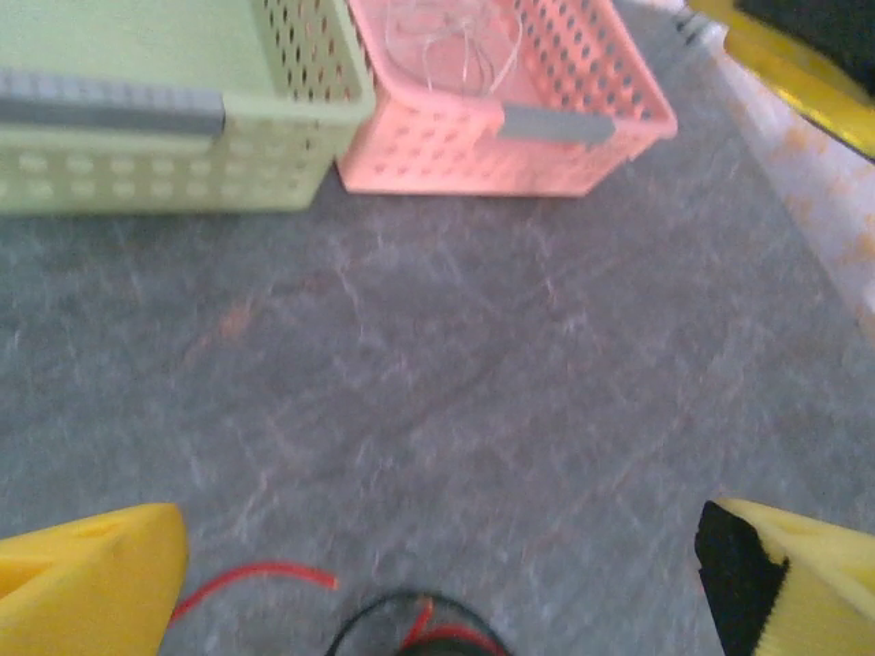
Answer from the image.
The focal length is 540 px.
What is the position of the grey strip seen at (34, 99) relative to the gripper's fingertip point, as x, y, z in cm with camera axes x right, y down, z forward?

[-12.3, -10.5, 7.0]

